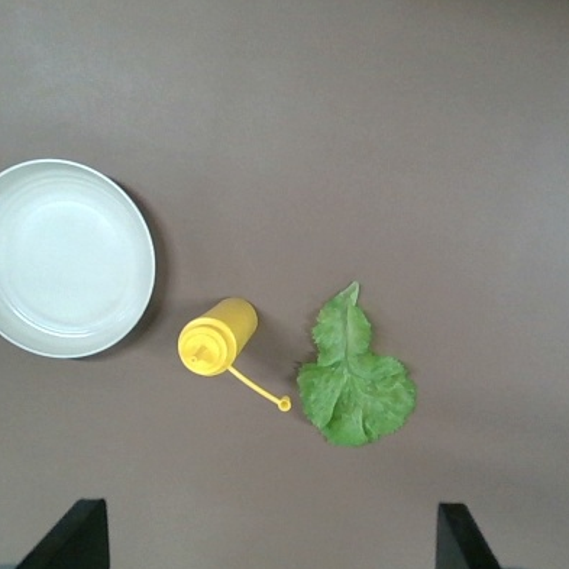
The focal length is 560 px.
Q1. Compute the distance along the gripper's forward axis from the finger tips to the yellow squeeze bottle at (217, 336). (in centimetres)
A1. 27.4 cm

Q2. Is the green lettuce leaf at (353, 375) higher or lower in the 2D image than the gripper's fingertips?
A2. Higher

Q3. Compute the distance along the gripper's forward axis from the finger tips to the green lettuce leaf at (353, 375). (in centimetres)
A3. 40.6 cm

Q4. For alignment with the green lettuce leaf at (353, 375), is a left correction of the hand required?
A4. Nope

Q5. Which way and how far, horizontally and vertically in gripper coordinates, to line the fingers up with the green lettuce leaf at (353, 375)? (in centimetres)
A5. 5.4 cm to the right, 5.2 cm down

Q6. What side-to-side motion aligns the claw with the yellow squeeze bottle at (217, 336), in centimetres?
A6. 6.2 cm to the left

